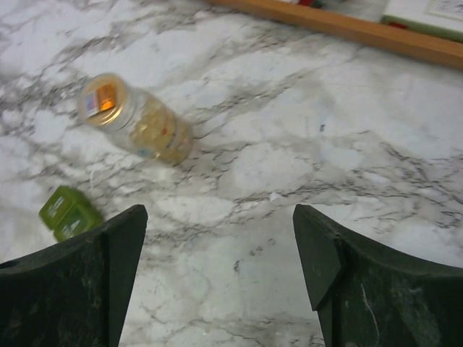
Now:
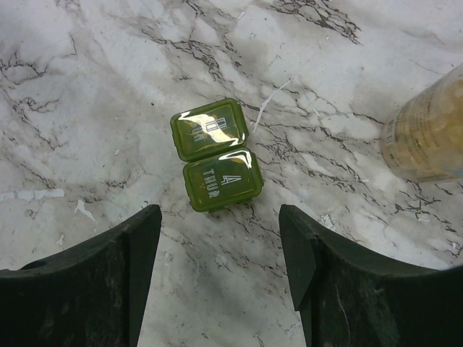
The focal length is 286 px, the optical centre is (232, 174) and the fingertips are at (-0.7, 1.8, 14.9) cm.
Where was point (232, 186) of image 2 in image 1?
[78, 227]
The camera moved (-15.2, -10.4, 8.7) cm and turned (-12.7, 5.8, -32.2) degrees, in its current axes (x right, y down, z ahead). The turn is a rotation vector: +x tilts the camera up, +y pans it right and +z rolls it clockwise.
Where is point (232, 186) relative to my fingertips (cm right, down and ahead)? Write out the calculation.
Same point in image 1: (78, 227)
Lens distortion: small
With the camera's turn undone = (78, 227) rotated by (12.7, -5.8, 32.2) degrees = (49, 62)
Shift in x = 49 - 232 = -183 px
Pixels from centre = 49 - 232 = -183 px
Depth = (focal length * move right - pixels from centre * move ahead) / shift = (286 * (-15.2) - (-183) * 8.7) / (-183) = (-4347.2 - (-1592.1)) / (-183) = -2755.1 / (-183) = 15.1 cm
Right of the camera = (x - centre x) * depth / focal length = (232 - 232) * 15.1 / 286 = 0.0 cm
Down from the camera = (y - centre y) * depth / focal length = (186 - 174) * 15.1 / 286 = 0.6 cm
From the fingertips = (right, down, depth) - fingertips = (0.0, 0.6, 15.1) - (-0.7, 1.8, 14.9) = (0.7, -1.2, 0.2) cm
Would closing now pinch that exact spot? maybe
